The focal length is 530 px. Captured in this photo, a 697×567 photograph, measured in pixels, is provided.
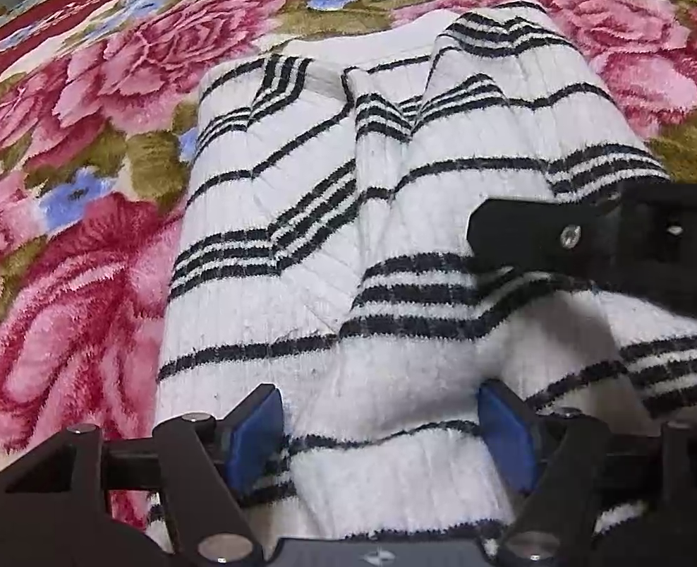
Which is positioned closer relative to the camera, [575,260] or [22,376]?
[575,260]

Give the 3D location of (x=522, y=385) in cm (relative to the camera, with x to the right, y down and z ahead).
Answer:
(4.7, 2.8, 13.7)

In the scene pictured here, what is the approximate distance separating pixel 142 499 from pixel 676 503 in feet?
0.562

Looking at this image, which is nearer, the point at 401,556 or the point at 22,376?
the point at 401,556

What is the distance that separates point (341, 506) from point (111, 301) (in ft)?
0.566

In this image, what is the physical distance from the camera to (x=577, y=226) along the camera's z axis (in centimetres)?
10.5

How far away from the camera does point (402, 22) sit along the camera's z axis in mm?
349

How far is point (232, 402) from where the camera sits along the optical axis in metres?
0.163

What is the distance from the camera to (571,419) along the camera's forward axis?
97 millimetres

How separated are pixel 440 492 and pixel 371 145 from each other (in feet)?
0.446

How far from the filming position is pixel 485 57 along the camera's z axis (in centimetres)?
23.9

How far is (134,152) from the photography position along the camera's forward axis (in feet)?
1.068

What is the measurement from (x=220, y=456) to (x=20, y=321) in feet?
0.707

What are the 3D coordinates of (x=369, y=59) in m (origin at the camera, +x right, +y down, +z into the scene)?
(0.011, -0.130, 0.288)

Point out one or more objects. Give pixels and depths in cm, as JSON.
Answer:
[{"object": "floral blanket", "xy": [34, 227], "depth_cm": 30.2}]

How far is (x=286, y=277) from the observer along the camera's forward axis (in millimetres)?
190

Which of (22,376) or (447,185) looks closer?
(447,185)

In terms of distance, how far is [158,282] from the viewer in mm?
238
